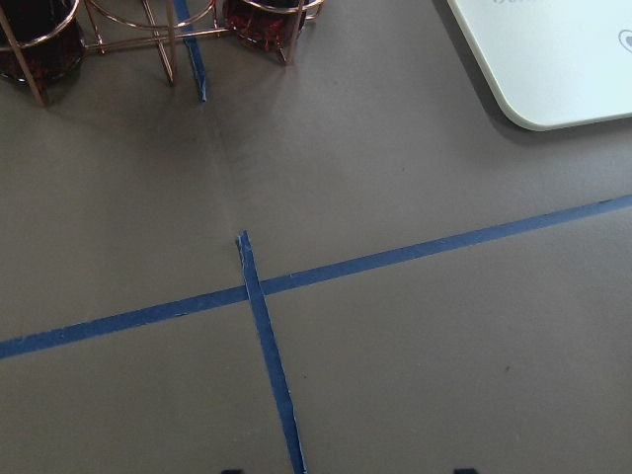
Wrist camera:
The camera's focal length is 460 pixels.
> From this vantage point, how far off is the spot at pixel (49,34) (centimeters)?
The camera is 26.6cm from the spot at pixel (49,34).
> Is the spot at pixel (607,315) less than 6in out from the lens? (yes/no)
No
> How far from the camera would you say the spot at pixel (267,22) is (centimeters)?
The camera is 33.4cm from the spot at pixel (267,22).
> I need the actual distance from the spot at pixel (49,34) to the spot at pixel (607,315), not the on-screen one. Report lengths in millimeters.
422mm or so.
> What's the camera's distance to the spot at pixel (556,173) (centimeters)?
It's roughly 38.5cm from the lens.
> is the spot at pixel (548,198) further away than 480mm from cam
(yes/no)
No
